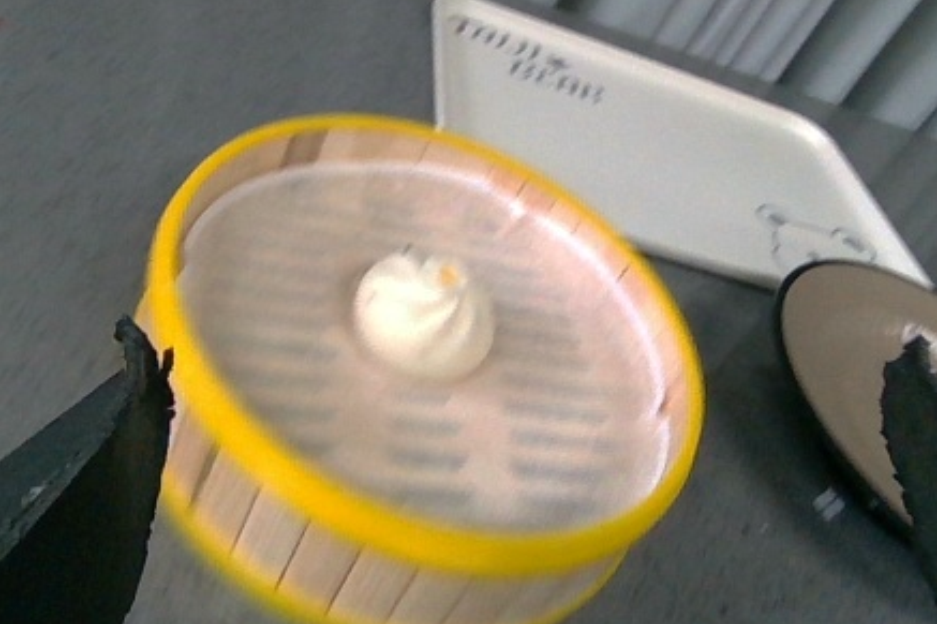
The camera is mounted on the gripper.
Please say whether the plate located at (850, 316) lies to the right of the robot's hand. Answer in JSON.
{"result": true}
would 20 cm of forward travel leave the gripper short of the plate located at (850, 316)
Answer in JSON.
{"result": true}
